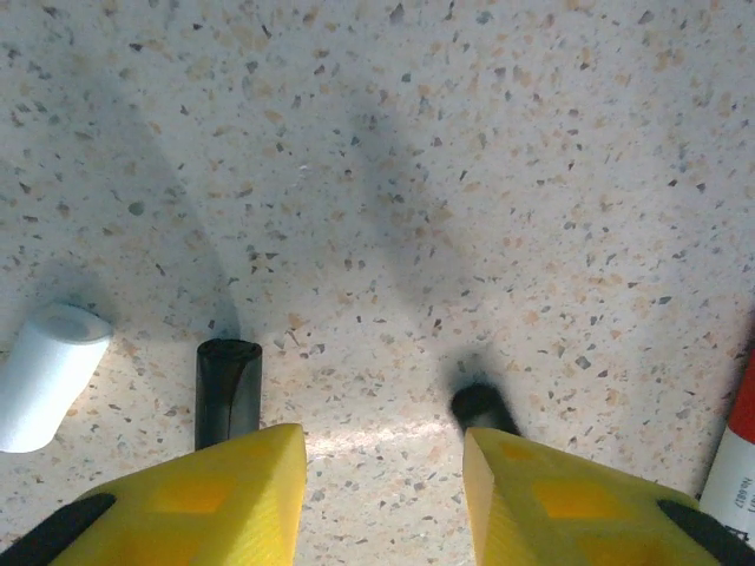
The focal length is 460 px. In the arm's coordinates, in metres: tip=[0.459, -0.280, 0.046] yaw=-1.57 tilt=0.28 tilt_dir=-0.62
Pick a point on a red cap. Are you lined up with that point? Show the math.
Red cap: pixel (743, 413)
Spot straight below the gripper: (365, 385)
Gap right in the image: about 0.109 m
Gap up in the image: about -0.013 m
Image right, in the arm's axes = (cos(yaw), sin(yaw)) = (cos(-1.57), sin(-1.57)) = (0.001, -1.000)
Image up, in the arm's axes = (-sin(yaw), cos(yaw)) = (1.000, 0.001)
Move = gap right * image right + gap up * image up = 0.109 * (0.001, -1.000) + (-0.013) * (1.000, 0.001) = (-0.013, -0.109) m
New position = tip + move = (0.459, -0.280) + (-0.013, -0.109) = (0.446, -0.389) m
Length of the move = sqrt((-0.013)^2 + (-0.109)^2) = 0.110 m
Lined up (within 0.02 m)? 0.110 >= 0.02, so no
